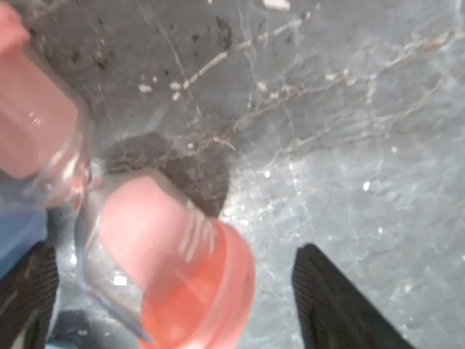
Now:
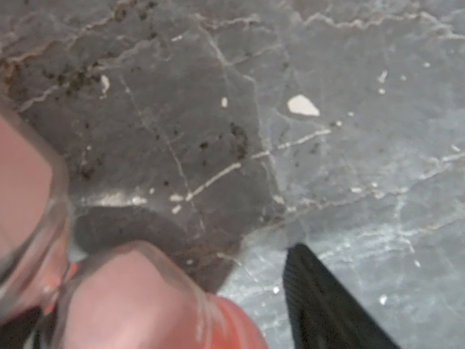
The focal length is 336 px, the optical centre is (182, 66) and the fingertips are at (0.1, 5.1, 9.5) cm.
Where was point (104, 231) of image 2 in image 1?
[118, 116]
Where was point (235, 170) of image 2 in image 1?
[223, 59]
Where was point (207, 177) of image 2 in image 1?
[200, 66]
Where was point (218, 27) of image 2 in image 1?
out of view
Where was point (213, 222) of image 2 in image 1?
[207, 108]
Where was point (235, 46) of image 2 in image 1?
out of view
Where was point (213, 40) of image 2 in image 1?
out of view
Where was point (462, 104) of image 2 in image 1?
out of view
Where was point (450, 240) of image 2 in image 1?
[422, 125]
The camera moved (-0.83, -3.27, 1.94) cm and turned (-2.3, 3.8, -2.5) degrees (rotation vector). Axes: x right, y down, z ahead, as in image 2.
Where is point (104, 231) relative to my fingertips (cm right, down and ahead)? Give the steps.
In image 1: (118, 116)
Lens distortion: small
With the camera's turn undone = (118, 116) rotated by (2.3, -3.8, 2.5) degrees = (93, 100)
Parallax in y = 100 - 231 = -131 px
Pixels from centre = 100 - 66 = 34 px
Depth = (focal length × move down - pixels from centre × move ahead) / parallax = (336 × (-3.27) - 34 × 1.94) / (-131) = (-1098.72 - 65.96) / (-131) = -1164.68 / (-131) = 8.9 cm
Right of the camera ≈ -2.1 cm
Down from the camera ≈ 4.1 cm
Offset = (right, down, depth) - fingertips = (-2.1, 4.1, 8.9) - (0.1, 5.1, 9.5) = (-2.2, -1.0, -0.6) cm
Would the fingertips close on that exact spot? maybe
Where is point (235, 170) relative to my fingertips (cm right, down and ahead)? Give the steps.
In image 1: (223, 59)
Lens distortion: small
With the camera's turn undone = (223, 59) rotated by (2.3, -3.8, 2.5) degrees = (201, 47)
Parallax in y = 47 - 170 = -123 px
Pixels from centre = 47 - 66 = -19 px
Depth = (focal length × move down - pixels from centre × move ahead) / parallax = (336 × (-3.27) - (-19) × 1.94) / (-123) = (-1098.72 - (-36.86)) / (-123) = -1061.86 / (-123) = 8.6 cm
Right of the camera ≈ 1.4 cm
Down from the camera ≈ 2.5 cm
Offset = (right, down, depth) - fingertips = (1.4, 2.5, 8.6) - (0.1, 5.1, 9.5) = (1.3, -2.6, -0.9) cm
Would the fingertips close on that exact spot? no
